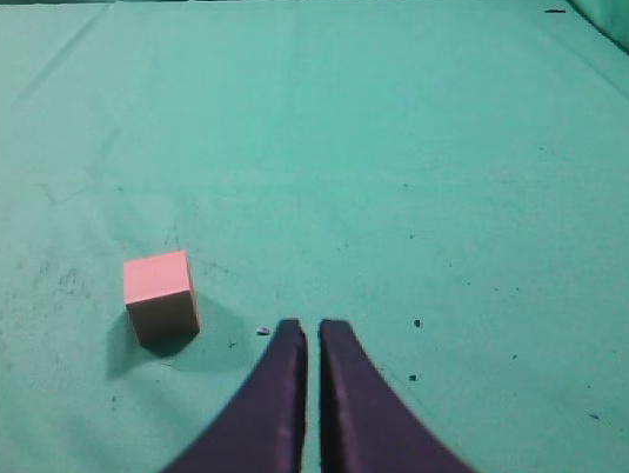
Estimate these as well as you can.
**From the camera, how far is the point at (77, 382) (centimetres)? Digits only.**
27.7

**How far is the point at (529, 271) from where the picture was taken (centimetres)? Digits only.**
31.4

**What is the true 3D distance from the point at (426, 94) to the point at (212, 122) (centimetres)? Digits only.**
17.3

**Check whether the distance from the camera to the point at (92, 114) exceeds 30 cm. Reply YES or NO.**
YES

